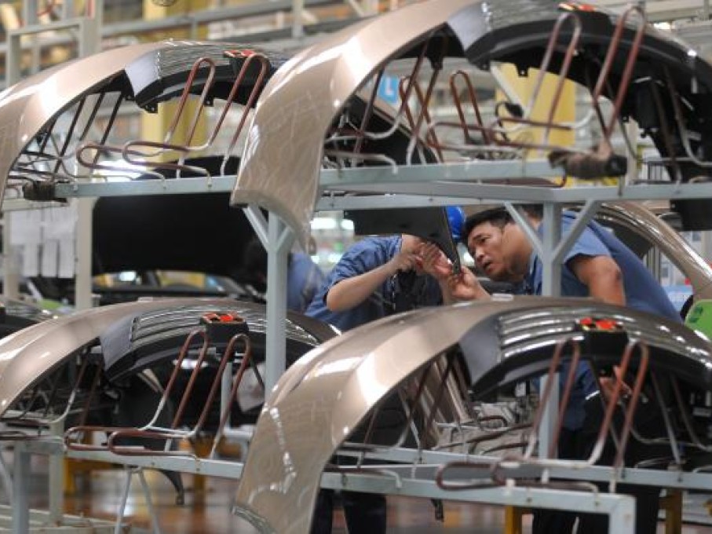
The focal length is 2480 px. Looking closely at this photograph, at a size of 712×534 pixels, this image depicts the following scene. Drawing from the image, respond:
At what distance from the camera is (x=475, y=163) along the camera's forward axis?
20.7ft

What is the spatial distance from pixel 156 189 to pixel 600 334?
2.08m

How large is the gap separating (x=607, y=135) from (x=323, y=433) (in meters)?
1.03

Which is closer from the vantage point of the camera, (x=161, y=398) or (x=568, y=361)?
(x=568, y=361)

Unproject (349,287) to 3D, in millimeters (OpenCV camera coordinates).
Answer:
(-23, 77, 9239)

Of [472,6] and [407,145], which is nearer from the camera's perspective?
[472,6]

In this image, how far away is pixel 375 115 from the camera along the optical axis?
8.56m

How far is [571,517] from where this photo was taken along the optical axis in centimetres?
856

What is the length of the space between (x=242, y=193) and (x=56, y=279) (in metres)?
8.74

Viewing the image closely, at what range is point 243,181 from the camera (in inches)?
265

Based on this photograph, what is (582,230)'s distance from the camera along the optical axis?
7.21 metres

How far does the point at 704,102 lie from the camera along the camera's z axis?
6889 millimetres

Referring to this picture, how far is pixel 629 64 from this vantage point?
20.2ft

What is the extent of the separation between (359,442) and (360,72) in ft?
8.07

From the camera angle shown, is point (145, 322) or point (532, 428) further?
point (145, 322)

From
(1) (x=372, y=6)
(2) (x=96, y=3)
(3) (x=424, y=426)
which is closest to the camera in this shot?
(3) (x=424, y=426)

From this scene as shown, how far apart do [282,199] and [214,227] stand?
843 cm

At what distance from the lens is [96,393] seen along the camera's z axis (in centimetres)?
945

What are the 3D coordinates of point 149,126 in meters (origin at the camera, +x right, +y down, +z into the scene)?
(-2.17, -1.48, 26.12)

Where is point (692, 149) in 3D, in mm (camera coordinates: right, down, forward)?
(954, -332, 7034)

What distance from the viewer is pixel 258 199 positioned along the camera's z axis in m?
6.65

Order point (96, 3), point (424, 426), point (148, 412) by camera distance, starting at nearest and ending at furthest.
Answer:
point (424, 426) → point (148, 412) → point (96, 3)

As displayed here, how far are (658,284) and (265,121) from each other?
2.05 meters
